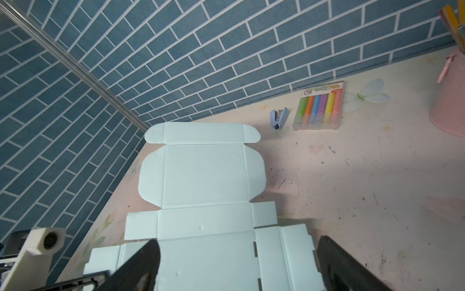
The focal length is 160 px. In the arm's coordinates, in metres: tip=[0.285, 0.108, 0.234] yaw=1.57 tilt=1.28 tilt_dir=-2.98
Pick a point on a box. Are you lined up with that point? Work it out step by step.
Box: pixel (203, 176)
Going straight down, the gripper lands: below the image
Offset right in the image ~ -0.097 m
Offset up in the image ~ 0.130 m
Image right, in the arm's axes = (cos(yaw), sin(yaw)) = (cos(1.57), sin(1.57)) = (0.001, 1.000)
Image up, in the arm's axes = (-sin(yaw), cos(yaw)) = (-1.000, 0.001)
Move = offset right * image right + offset up * image up = -0.097 * (0.001, 1.000) + 0.130 * (-1.000, 0.001) = (-0.130, -0.097) m
Goal = tip + move = (0.285, 0.108) + (-0.130, -0.097) = (0.155, 0.011) m
Length of the move = sqrt((-0.130)**2 + (-0.097)**2) = 0.162 m
Lined up (within 0.02 m)? 0.162 >= 0.02, so no
